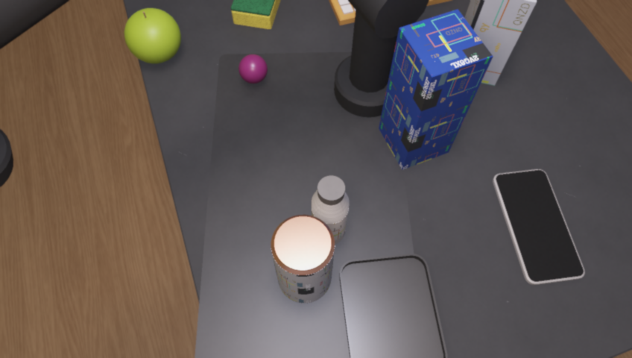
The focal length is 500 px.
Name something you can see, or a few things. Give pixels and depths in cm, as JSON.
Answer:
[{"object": "can", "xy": [303, 257], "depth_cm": 50.6}, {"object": "ball", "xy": [253, 68], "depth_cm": 72.7}, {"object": "bottle", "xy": [332, 205], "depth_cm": 55.2}, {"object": "box", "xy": [431, 86], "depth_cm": 53.3}]

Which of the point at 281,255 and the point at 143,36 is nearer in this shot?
the point at 281,255

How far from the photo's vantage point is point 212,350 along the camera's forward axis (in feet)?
1.905

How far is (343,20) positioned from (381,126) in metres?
0.213

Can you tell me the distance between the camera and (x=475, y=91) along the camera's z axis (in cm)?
58.2

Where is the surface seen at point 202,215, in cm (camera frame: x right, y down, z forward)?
(-15.0, 4.9, 66.0)

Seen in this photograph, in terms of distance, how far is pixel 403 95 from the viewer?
601mm

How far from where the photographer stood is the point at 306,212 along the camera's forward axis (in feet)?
2.174

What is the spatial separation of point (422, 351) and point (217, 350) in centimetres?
23.8

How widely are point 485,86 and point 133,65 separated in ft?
4.996

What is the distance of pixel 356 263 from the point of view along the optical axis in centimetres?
62.7

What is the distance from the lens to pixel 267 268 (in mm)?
626

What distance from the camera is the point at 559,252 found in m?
0.630

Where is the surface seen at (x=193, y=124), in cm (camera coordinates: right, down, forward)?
(-17.8, -7.8, 72.7)

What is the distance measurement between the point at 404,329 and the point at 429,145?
236 mm

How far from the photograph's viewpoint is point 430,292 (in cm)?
60.8

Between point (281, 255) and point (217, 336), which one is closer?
point (281, 255)

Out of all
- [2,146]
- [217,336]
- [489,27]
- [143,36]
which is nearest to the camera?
[2,146]
